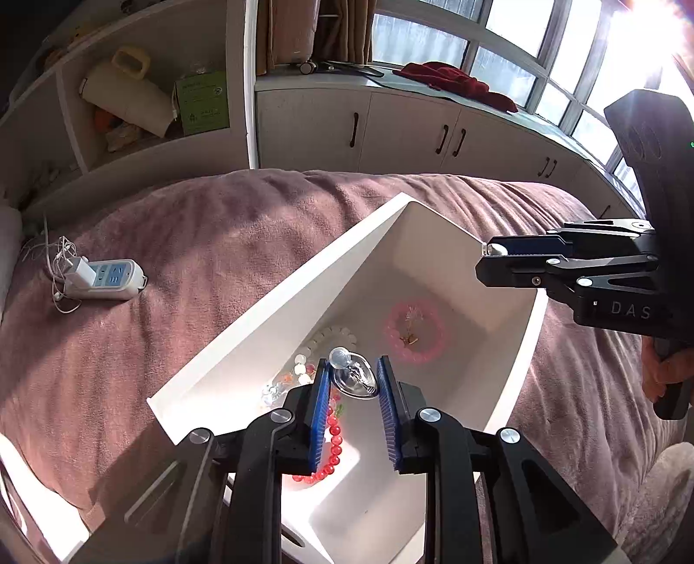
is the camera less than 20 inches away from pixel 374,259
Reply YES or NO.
YES.
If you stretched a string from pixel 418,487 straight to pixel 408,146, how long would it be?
39.4 inches.
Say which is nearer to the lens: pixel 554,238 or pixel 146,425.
Pixel 554,238.
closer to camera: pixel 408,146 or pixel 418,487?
Pixel 418,487.
